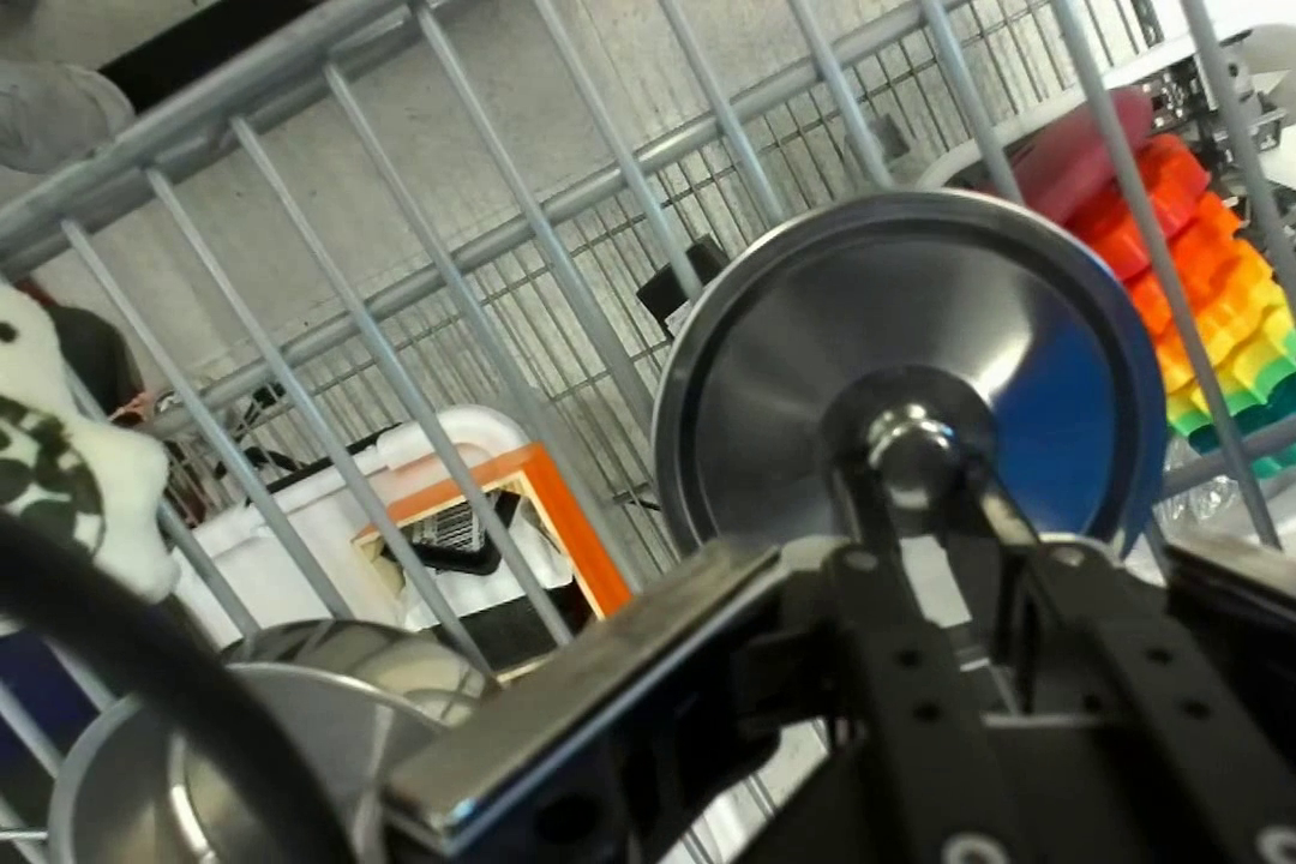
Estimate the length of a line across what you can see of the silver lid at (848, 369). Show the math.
Actual span: about 10.0 cm
Edges: (666, 372), (1157, 365)
Span in the image = sqrt((1157 - 666)^2 + (372 - 365)^2) = 491 px
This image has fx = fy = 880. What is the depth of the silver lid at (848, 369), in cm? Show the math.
Depth = focal length * actual span / span in the image = 880 * 10.0 / 491 = 17.9 cm
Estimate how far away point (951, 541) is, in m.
0.164
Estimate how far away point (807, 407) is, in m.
0.184
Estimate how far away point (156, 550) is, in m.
0.174
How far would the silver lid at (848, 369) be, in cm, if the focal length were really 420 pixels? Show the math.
Depth = focal length * actual span / span in the image = 420 * 10.0 / 491 = 8.6 cm
